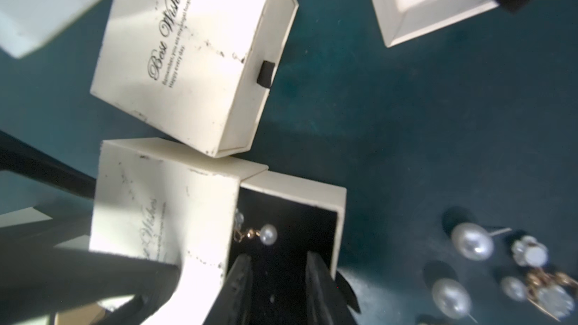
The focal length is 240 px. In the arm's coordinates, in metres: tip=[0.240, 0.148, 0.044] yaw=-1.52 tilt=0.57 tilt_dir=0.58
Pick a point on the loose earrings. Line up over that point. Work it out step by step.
Loose earrings: pixel (471, 242)
Spot straight below the gripper: (271, 270)
Gap right in the image ≈ 0.078 m
Gap up in the image ≈ 0.011 m
Image right, in the arm's axes = (cos(yaw), sin(yaw)) = (cos(-1.52), sin(-1.52)) = (0.051, -0.999)
Image up, in the arm's axes = (-sin(yaw), cos(yaw)) = (0.999, 0.051)
Move = gap right × image right + gap up × image up = 0.078 × (0.051, -0.999) + 0.011 × (0.999, 0.051) = (0.015, -0.077) m
Goal = tip + move = (0.240, 0.148) + (0.015, -0.077) = (0.255, 0.071) m
Distance to move = √(0.015² + (-0.077)²) = 0.078 m
Lined up to begin with (within 0.02 m)? 0.078 ≥ 0.02, so no
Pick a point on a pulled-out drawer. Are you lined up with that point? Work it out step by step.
Pulled-out drawer: pixel (340, 213)
Spot straight below the gripper: (271, 270)
Gap right in the image ≈ 0.027 m
Gap up in the image ≈ 0.024 m
Image right, in the arm's axes = (cos(yaw), sin(yaw)) = (cos(-1.52), sin(-1.52)) = (0.051, -0.999)
Image up, in the arm's axes = (-sin(yaw), cos(yaw)) = (0.999, 0.051)
Move = gap right × image right + gap up × image up = 0.027 × (0.051, -0.999) + 0.024 × (0.999, 0.051) = (0.025, -0.026) m
Goal = tip + move = (0.240, 0.148) + (0.025, -0.026) = (0.265, 0.122) m
Distance to move = √(0.025² + (-0.026)²) = 0.036 m
Lined up (within 0.02 m)? 0.036 ≥ 0.02, so no
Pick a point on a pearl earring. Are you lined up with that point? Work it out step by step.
Pearl earring: pixel (268, 233)
Spot straight below the gripper: (271, 270)
Gap right in the image ≈ -0.001 m
Gap up in the image ≈ 0.014 m
Image right, in the arm's axes = (cos(yaw), sin(yaw)) = (cos(-1.52), sin(-1.52)) = (0.051, -0.999)
Image up, in the arm's axes = (-sin(yaw), cos(yaw)) = (0.999, 0.051)
Move = gap right × image right + gap up × image up = -0.001 × (0.051, -0.999) + 0.014 × (0.999, 0.051) = (0.014, 0.002) m
Goal = tip + move = (0.240, 0.148) + (0.014, 0.002) = (0.254, 0.150) m
Distance to move = √(0.014² + 0.002²) = 0.014 m
Lined up (within 0.02 m)? 0.014 < 0.02, so yes
